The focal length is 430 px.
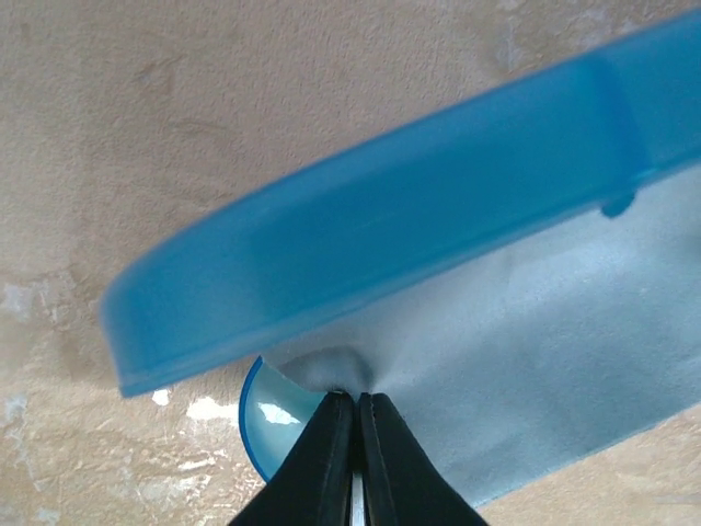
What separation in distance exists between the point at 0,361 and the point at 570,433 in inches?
5.94

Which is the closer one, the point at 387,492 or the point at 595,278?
the point at 387,492

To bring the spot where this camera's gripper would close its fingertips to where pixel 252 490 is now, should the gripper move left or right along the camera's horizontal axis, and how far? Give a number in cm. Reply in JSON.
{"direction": "left", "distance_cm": 2.9}

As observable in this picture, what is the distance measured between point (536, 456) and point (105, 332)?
0.12 meters

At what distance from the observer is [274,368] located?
0.10m

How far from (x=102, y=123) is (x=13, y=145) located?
0.02m

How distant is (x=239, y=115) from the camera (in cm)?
10.1

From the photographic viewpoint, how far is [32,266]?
0.10m

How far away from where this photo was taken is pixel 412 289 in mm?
106

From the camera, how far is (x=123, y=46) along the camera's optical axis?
3.72 inches

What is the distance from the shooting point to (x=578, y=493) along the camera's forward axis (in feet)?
0.45

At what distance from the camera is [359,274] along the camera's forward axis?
102 mm

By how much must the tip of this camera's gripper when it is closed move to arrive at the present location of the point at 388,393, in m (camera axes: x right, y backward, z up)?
(0.008, -0.011, 0.002)

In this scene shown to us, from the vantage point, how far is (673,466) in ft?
0.46

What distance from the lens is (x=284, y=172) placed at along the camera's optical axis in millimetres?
105

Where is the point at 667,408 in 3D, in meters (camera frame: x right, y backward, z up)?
(0.095, -0.127, -0.043)

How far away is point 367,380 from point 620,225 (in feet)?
0.25

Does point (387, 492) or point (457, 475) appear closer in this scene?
point (387, 492)

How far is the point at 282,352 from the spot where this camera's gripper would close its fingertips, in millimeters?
23

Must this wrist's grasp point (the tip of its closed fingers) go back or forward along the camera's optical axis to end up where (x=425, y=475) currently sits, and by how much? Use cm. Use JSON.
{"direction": "back", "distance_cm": 3.6}

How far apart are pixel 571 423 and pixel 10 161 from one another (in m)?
0.16

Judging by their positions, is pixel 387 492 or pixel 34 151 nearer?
pixel 387 492

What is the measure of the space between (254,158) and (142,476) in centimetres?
9.0

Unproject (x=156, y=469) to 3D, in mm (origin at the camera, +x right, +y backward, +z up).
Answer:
(-53, -115, -56)

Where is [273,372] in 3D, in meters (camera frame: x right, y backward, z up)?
(-0.019, -0.101, -0.025)
